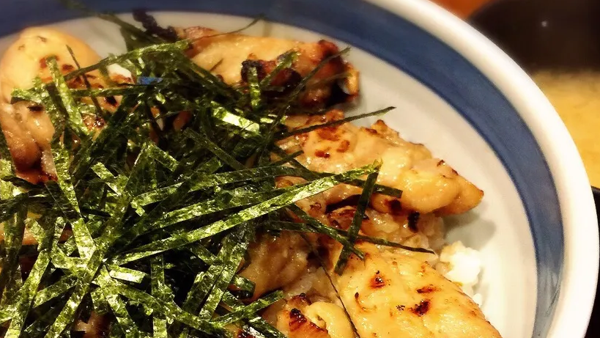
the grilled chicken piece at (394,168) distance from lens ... 219 millimeters
